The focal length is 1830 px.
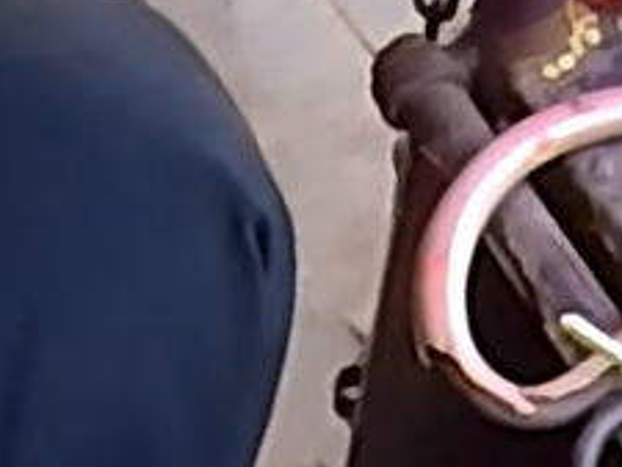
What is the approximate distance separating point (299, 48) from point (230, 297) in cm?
58.6

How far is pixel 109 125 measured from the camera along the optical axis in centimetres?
31.2

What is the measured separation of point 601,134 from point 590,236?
2.1 centimetres

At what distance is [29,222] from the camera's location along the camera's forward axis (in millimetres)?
300

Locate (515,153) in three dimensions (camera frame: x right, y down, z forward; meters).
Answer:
(0.040, -0.016, 0.359)

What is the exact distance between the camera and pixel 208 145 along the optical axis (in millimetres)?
318

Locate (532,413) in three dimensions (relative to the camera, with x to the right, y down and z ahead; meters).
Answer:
(0.040, 0.032, 0.329)

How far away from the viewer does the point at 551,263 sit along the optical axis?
361mm

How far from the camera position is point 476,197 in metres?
0.352

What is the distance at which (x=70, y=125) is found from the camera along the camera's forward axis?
310mm

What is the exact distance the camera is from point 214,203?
1.023ft

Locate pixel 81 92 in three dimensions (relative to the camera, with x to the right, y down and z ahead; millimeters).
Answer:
(-40, -24, 316)

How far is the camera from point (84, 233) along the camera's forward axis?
30.2 cm

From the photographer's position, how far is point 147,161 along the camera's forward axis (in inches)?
12.18
